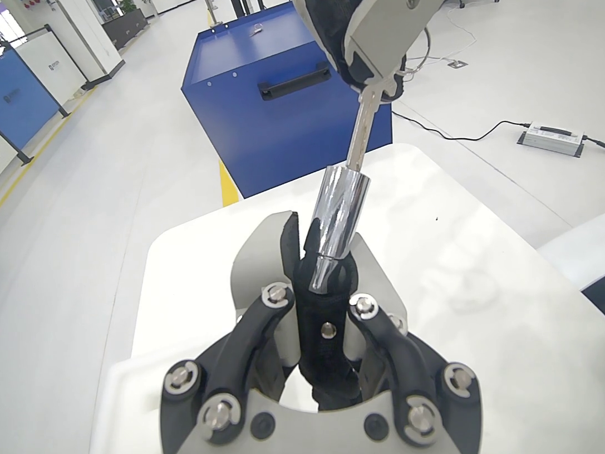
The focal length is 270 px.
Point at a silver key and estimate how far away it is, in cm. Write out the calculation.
Location: (364, 126)
Opposite edges: (353, 169), (372, 87)
Span in pixels = √((372 − 353)² + (169 − 87)²) = 84 px
True span ≈ 3.6 cm
Distance = focal length × true span ÷ span in pixels = 270 × 3.6 ÷ 84 = 11.6 cm
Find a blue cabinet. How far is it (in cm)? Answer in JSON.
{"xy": [281, 79], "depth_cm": 50.4}
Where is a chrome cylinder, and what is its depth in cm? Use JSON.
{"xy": [335, 218], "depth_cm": 11.3}
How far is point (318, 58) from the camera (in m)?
0.50
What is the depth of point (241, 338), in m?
0.08
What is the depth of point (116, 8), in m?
5.06
